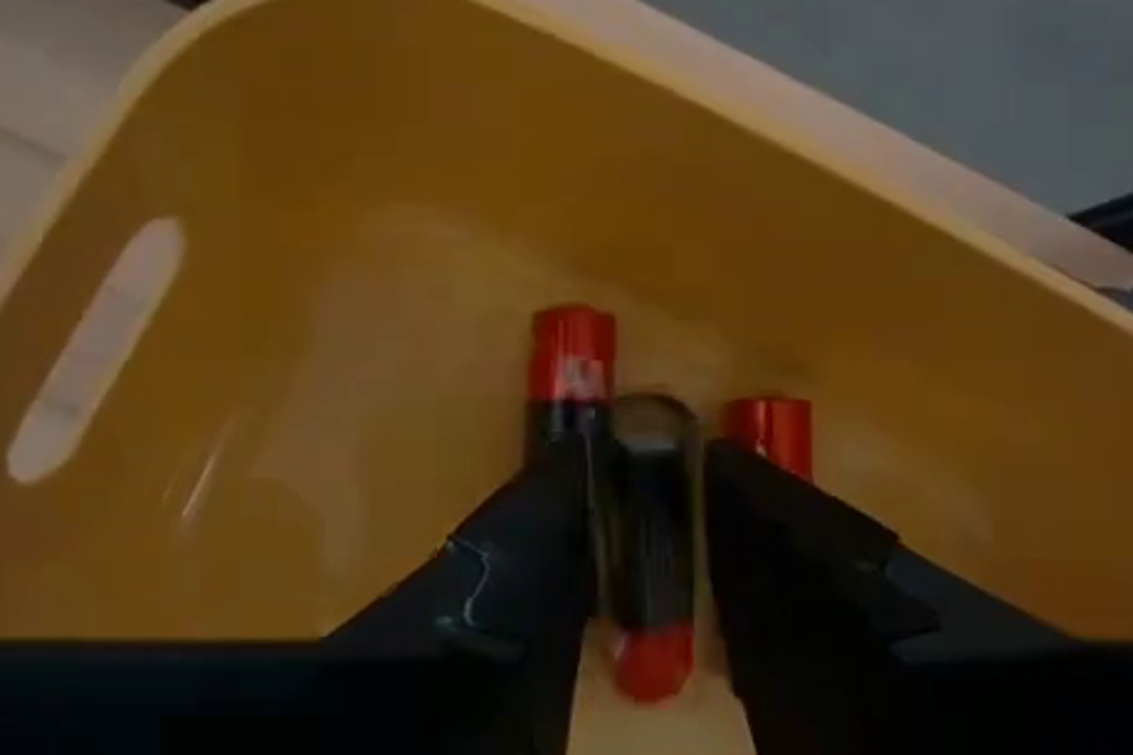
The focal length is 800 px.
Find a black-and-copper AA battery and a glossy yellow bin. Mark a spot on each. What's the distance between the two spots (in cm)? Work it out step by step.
Black-and-copper AA battery: at (573, 329), depth ≈ 12.3 cm
Glossy yellow bin: at (420, 169), depth ≈ 12.3 cm
Gap in the image plane ≈ 3.4 cm
Depth gap = 12.3 − 12.3 = 0.0 cm
Distance = √(gap in the image plane² + depth gap²) = √(3.4² + 0.0²) = 3.4 cm
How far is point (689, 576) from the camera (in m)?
0.118
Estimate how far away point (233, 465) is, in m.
0.127
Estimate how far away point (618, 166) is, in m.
0.107
